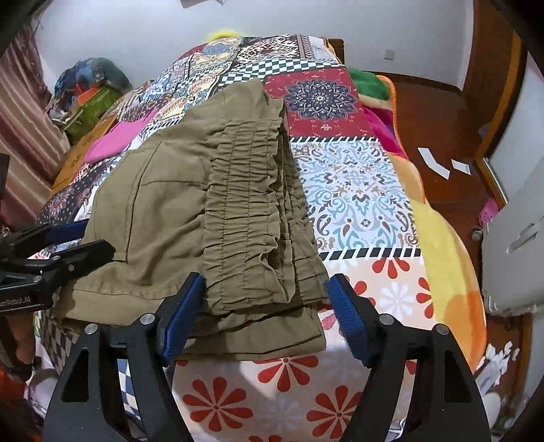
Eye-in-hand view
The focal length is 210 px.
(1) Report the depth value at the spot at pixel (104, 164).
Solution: 364 mm.
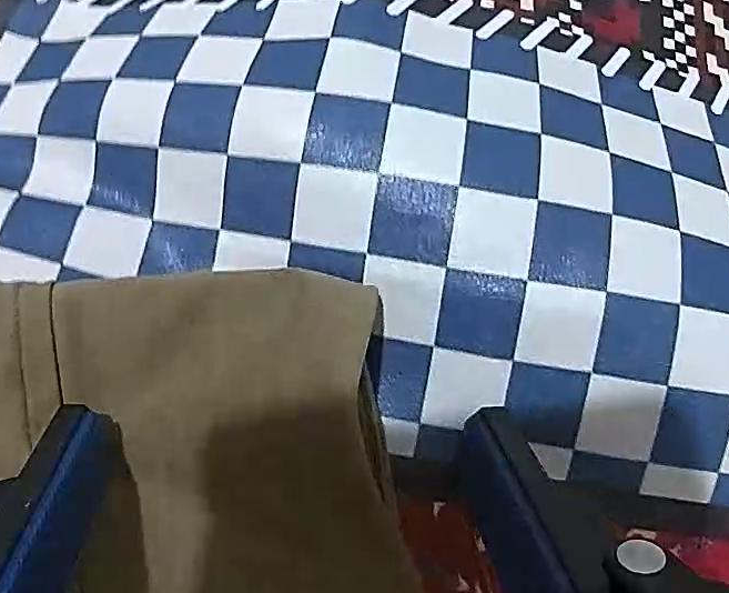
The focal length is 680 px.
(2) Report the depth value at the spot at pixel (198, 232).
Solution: 139 mm.
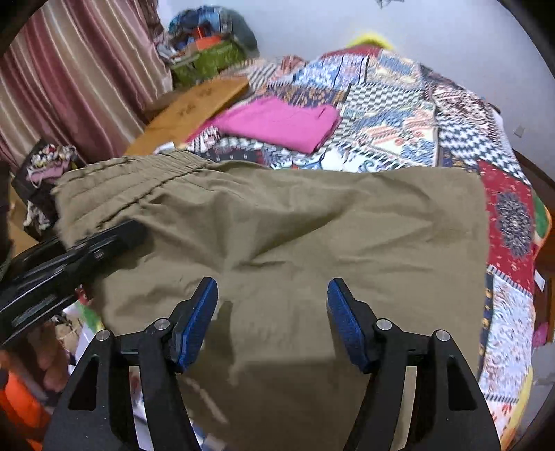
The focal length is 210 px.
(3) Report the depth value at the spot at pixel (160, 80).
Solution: 1225 mm.
